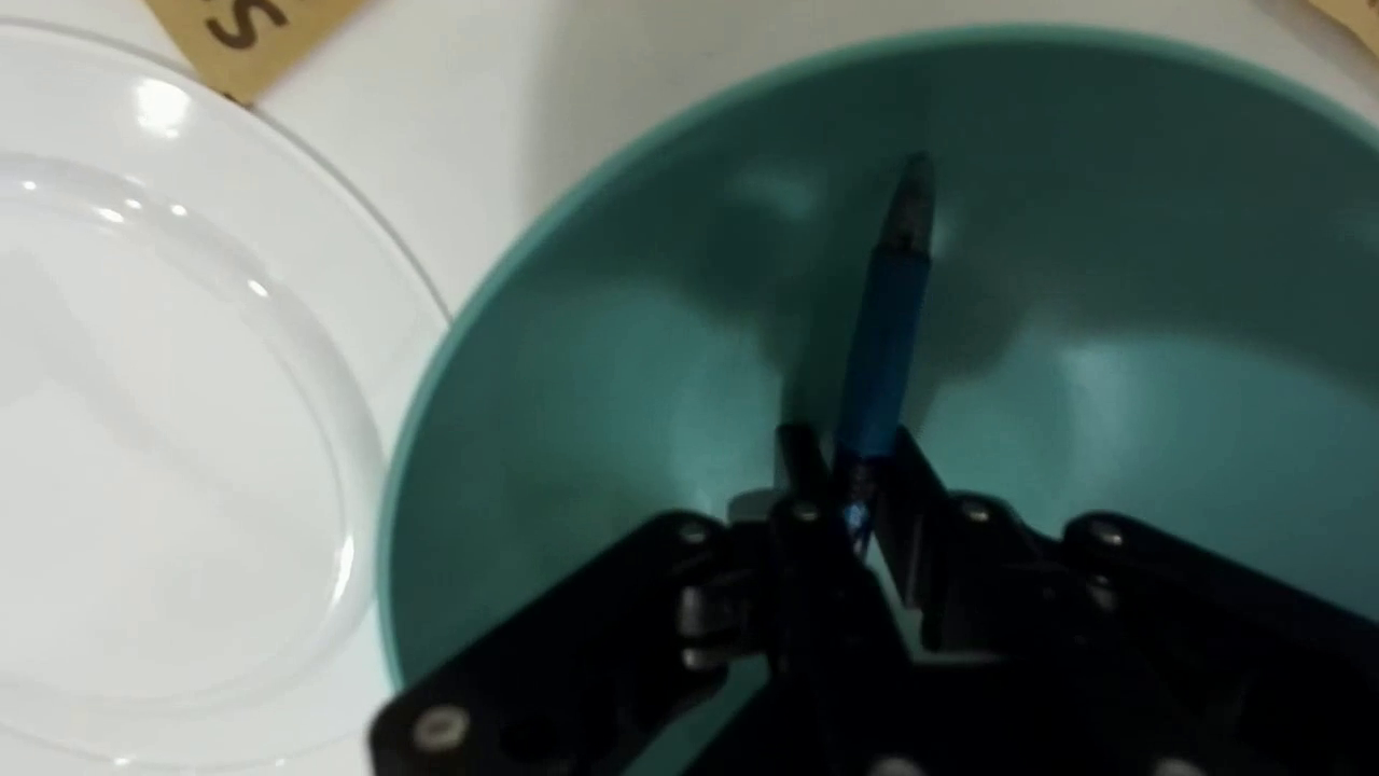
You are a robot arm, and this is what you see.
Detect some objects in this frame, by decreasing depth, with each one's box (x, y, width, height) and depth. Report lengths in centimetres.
1. white plate: [0, 25, 444, 751], 16.8 cm
2. teal bowl: [380, 27, 999, 657], 14.2 cm

